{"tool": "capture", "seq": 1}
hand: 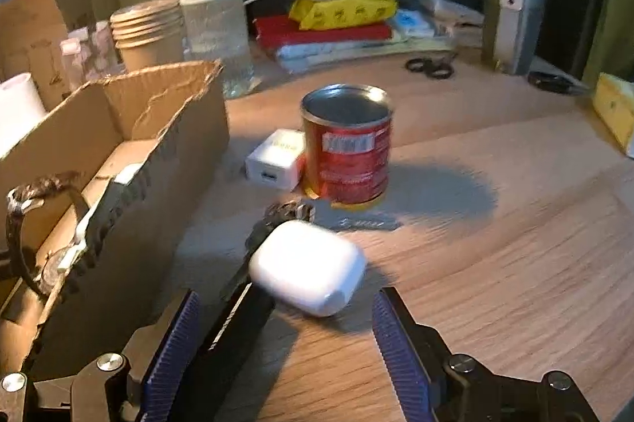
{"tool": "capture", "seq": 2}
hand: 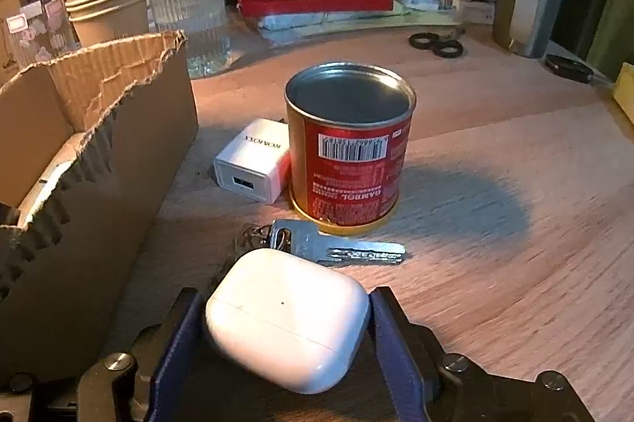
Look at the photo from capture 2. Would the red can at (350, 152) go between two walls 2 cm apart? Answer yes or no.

no

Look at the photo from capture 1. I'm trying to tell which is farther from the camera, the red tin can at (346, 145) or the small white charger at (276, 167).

Farther: the small white charger

